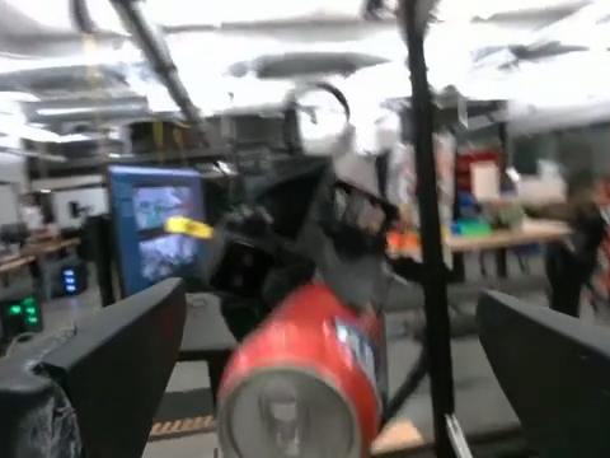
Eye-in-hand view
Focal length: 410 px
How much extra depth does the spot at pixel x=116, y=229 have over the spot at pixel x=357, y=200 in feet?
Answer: 2.8 ft.
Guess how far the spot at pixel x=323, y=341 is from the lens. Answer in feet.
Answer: 0.5 ft.
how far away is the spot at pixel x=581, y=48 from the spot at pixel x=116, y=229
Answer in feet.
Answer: 16.9 ft.
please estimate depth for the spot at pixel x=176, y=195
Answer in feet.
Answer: 5.0 ft.
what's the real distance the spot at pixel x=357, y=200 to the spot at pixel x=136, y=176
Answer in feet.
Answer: 3.7 ft.
